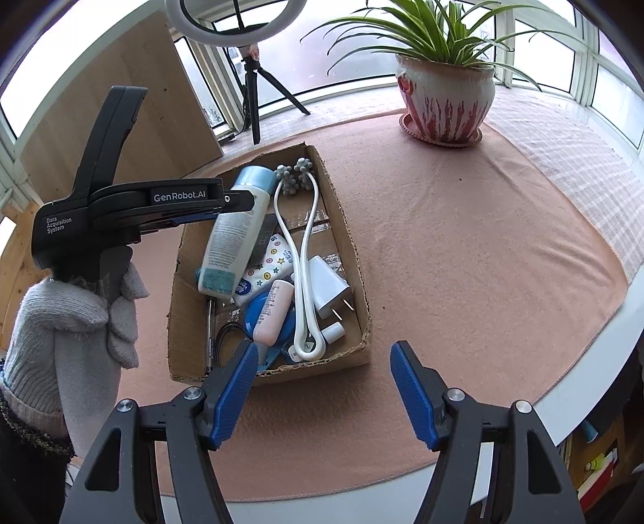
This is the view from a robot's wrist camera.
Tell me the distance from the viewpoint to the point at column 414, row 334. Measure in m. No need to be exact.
Roughly 0.20 meters
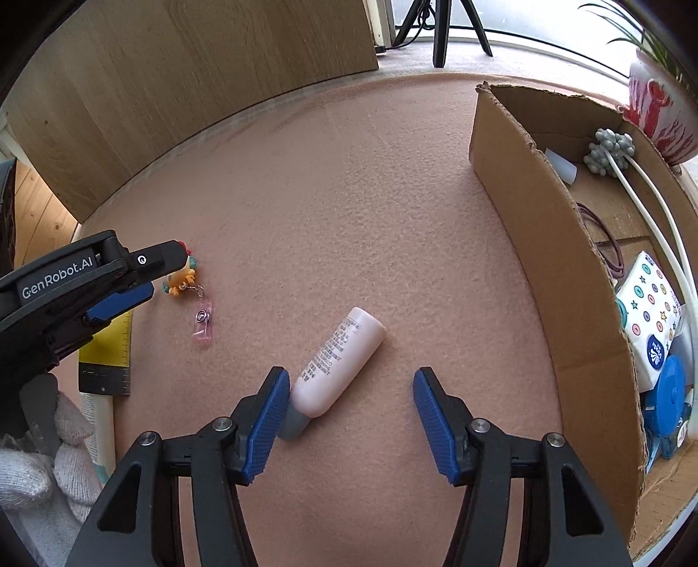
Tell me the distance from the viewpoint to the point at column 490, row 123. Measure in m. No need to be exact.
Roughly 0.11 meters
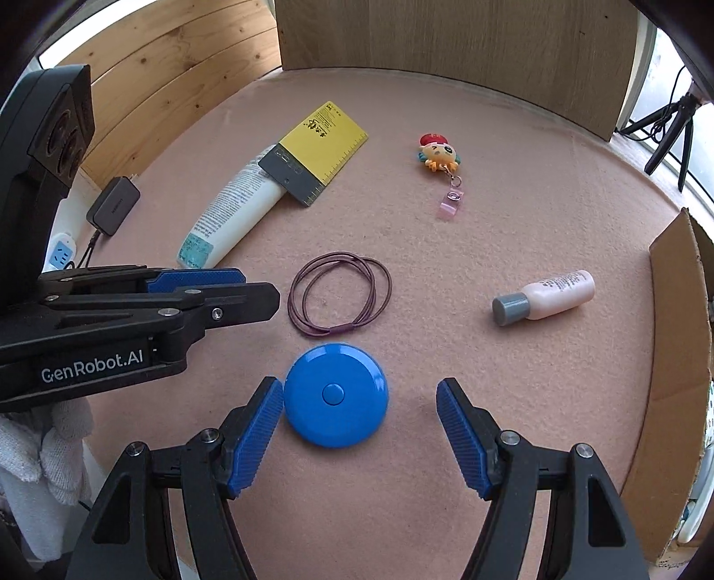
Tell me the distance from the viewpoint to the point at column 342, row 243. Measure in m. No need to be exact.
Roughly 0.17 meters
